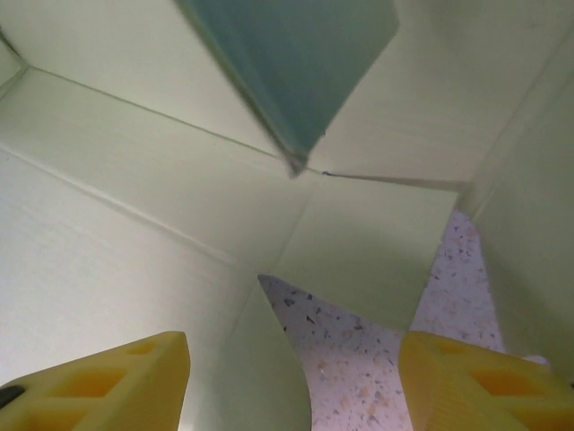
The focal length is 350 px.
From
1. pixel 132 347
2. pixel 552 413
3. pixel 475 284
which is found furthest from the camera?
pixel 475 284

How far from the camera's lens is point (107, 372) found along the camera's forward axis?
2.84 inches

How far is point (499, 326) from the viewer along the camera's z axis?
140 mm

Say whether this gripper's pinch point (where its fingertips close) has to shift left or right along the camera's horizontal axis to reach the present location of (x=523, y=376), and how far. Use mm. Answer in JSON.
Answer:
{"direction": "right", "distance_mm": 45}

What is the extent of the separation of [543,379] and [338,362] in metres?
0.09

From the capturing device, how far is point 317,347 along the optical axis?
152 mm

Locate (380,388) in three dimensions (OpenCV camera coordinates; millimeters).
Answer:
(38, 70, 145)

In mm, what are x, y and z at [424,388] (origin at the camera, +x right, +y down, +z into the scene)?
(31, 38, 78)

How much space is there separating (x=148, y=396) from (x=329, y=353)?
95 mm

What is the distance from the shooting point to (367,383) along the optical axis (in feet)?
0.48

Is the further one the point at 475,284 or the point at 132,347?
the point at 475,284

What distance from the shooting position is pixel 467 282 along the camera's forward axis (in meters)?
0.14

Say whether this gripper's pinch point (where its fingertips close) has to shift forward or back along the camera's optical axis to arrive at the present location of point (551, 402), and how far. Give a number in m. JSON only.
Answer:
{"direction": "back", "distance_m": 0.034}

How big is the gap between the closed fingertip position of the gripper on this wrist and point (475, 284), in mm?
92

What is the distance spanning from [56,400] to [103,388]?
0.52 inches

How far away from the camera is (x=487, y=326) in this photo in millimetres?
141

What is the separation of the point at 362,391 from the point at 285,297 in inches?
1.98

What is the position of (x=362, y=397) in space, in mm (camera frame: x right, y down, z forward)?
(31, 74, 145)

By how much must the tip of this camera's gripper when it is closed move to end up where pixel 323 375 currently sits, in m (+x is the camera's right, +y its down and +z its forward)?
(0.014, 0.032, 0.057)

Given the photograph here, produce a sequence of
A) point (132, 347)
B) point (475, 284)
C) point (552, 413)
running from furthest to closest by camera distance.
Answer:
point (475, 284) > point (132, 347) > point (552, 413)

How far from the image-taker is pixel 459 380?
0.215 feet

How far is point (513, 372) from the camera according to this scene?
0.230 feet

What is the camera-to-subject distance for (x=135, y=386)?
6.6 cm

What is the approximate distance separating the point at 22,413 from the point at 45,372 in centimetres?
1.3

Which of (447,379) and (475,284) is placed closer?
(447,379)

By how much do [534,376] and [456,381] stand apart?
0.02 metres
